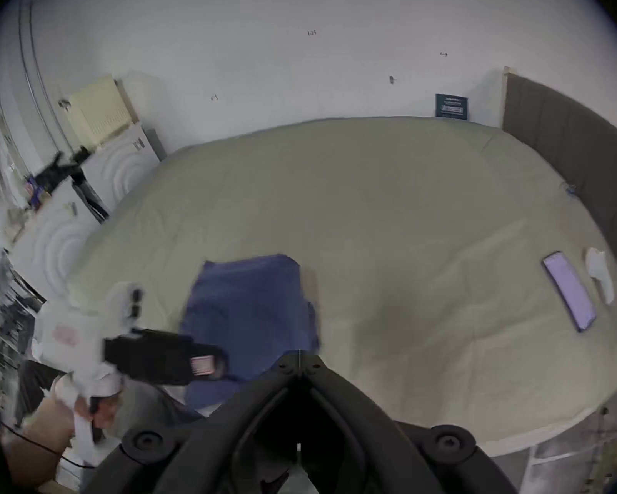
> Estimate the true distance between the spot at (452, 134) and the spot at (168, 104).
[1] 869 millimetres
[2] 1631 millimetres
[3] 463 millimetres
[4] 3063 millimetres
[2]
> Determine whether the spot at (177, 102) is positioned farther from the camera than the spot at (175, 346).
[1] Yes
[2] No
[1]
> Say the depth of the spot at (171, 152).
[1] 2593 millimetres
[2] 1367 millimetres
[2]
